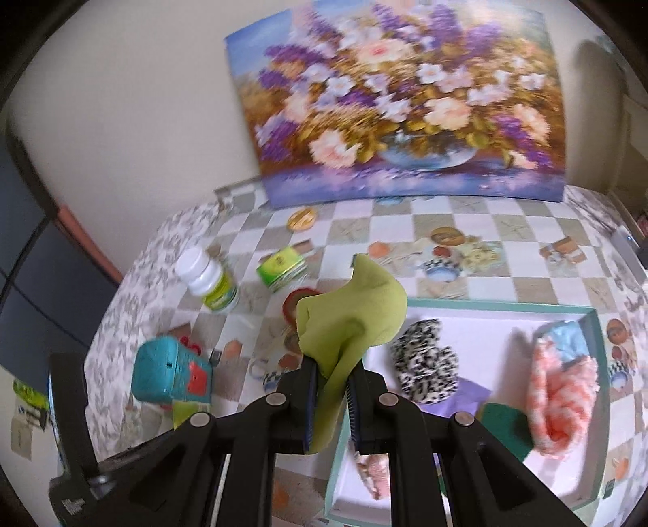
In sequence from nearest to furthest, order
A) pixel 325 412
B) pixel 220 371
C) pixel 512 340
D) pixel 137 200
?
pixel 325 412, pixel 512 340, pixel 220 371, pixel 137 200

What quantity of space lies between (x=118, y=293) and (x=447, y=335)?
76.9cm

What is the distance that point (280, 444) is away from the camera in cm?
6.5

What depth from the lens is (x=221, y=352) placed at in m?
0.313

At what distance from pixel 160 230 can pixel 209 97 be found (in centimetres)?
43.7

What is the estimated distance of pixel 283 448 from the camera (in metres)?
0.065

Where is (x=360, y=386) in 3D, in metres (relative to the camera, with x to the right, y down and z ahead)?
(0.012, 0.037, 0.085)

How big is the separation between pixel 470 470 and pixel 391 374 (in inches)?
7.91

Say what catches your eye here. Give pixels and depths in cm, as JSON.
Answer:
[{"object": "lime-green cloth", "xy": [348, 320], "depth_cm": 10.9}, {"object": "flower painting", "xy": [405, 101], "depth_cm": 29.4}, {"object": "leopard-print scrunchie", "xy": [425, 365], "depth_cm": 18.7}]

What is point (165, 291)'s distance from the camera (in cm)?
43.7

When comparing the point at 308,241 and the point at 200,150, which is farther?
the point at 200,150

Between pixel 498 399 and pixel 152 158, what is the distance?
91.0 cm

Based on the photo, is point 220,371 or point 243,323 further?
point 243,323

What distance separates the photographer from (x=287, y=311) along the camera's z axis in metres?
0.306

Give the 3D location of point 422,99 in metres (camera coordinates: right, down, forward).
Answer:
(0.145, -0.286, 0.284)

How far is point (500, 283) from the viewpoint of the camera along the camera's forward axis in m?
0.257

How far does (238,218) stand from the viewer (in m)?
0.509

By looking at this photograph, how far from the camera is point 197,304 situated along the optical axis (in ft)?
1.259
